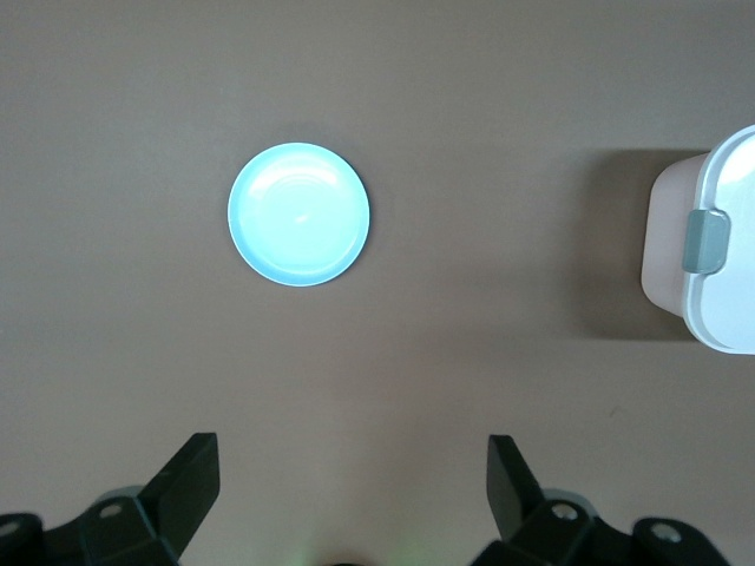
Prompt: At a 140 mm opening, is the blue plate seen at (300,215) too wide for the gripper fingers?
Response: Yes

Prompt: To bring the blue plate seen at (300,215) to the white container seen at (708,243), is the motion to the right or to the left in the image?
Response: Right

